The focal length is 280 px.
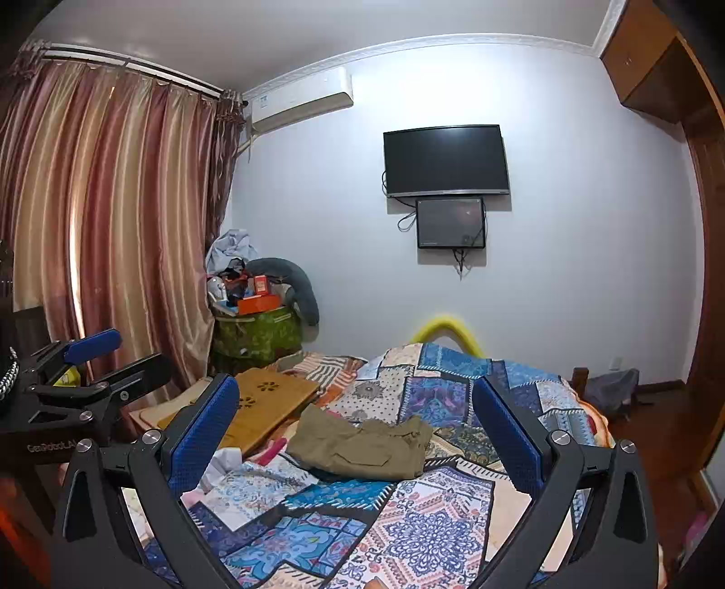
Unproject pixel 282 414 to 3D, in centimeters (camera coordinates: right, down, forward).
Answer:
(-20.8, 33.4, 76.1)

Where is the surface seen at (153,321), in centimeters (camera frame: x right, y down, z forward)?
(-120.3, 12.0, 137.4)

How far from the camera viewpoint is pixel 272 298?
1684 millimetres

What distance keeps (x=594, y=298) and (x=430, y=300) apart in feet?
3.49

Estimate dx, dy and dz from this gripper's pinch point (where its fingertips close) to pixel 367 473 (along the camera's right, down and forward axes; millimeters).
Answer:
(24, 272, 305)

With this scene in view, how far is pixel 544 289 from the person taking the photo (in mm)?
1338

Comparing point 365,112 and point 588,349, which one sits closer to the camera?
point 588,349

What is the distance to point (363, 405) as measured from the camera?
75.7 centimetres

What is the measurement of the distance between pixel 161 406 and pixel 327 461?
37.40 inches

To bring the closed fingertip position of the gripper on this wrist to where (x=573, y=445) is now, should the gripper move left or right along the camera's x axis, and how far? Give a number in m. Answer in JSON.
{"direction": "right", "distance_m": 0.068}

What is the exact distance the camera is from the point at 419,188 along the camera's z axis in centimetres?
147.3

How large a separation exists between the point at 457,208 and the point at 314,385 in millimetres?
1166

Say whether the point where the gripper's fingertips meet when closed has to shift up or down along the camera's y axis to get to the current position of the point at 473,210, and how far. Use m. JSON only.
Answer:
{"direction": "up", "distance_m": 0.529}

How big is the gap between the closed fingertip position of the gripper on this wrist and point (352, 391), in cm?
73.2

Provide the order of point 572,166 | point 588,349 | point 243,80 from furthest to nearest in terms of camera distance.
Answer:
point 243,80, point 588,349, point 572,166

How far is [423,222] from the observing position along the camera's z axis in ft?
4.91

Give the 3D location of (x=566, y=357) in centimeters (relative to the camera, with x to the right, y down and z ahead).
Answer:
(130.7, 34.3, 133.3)

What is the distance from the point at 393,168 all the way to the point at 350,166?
32.0cm

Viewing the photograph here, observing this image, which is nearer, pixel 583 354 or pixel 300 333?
pixel 583 354

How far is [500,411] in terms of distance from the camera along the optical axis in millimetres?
90

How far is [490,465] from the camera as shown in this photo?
416mm

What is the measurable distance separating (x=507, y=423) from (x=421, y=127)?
1.80 meters

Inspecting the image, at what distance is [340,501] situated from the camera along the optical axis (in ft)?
1.21

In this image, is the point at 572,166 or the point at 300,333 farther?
the point at 300,333

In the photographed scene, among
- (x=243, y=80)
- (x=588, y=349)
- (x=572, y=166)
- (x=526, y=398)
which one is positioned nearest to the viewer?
(x=526, y=398)

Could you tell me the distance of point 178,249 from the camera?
155.5 cm

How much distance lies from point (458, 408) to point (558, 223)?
127.7 cm
